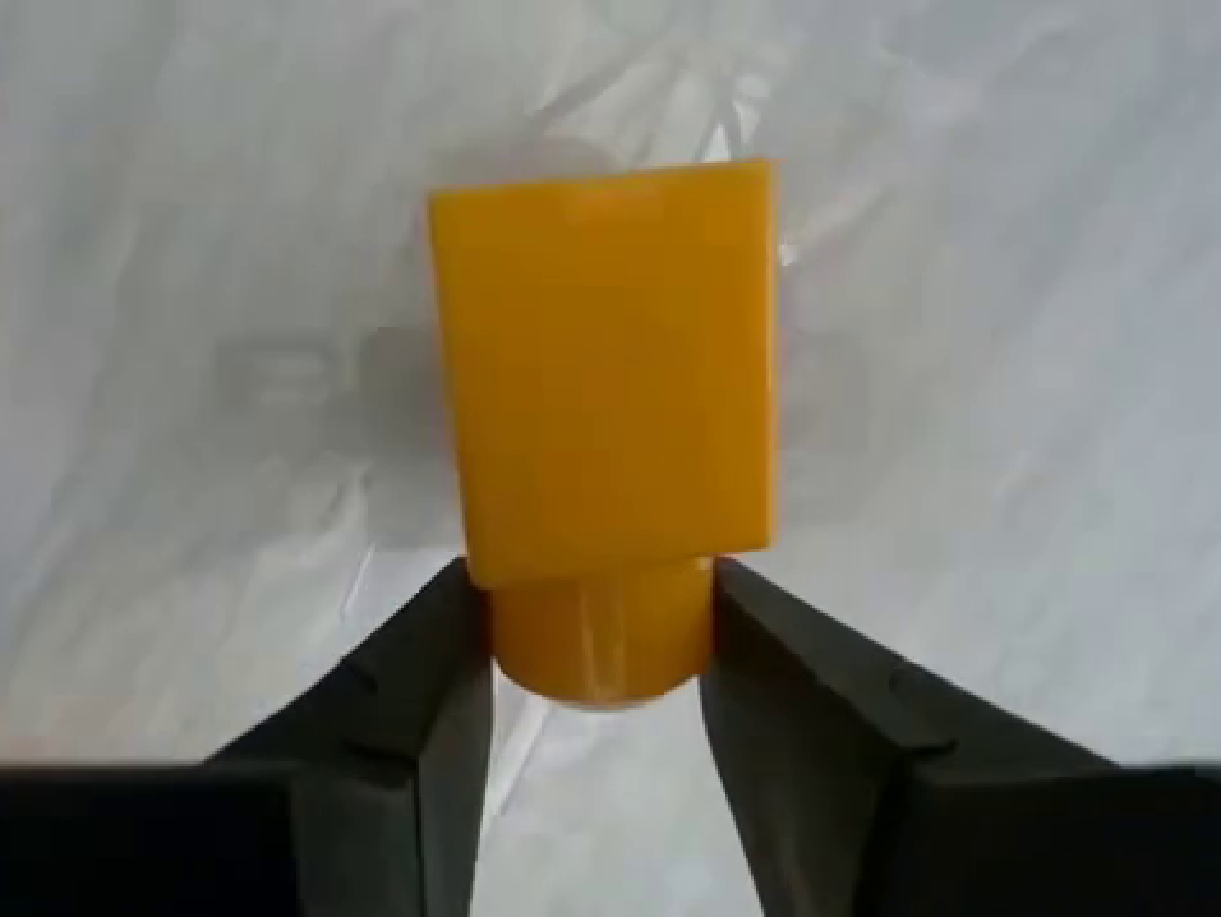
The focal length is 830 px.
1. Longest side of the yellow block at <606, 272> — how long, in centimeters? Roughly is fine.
It comes to about 5 cm.
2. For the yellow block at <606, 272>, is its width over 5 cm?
Nope
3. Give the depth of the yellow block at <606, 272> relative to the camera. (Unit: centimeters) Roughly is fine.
The yellow block at <606, 272> sits about 8 cm away.
